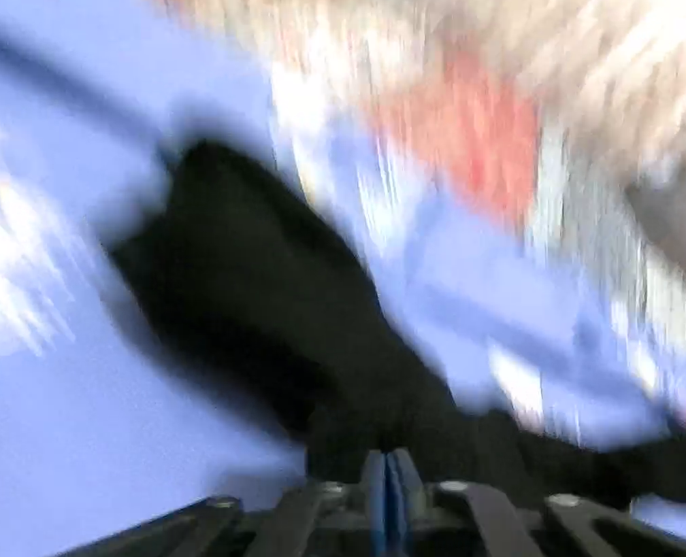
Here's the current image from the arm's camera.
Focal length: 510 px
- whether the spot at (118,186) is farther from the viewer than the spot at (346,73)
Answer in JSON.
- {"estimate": false}
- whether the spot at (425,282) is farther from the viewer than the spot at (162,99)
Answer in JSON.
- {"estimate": true}
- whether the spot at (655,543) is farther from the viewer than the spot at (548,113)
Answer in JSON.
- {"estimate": false}
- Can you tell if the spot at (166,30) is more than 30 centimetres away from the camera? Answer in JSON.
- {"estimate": true}
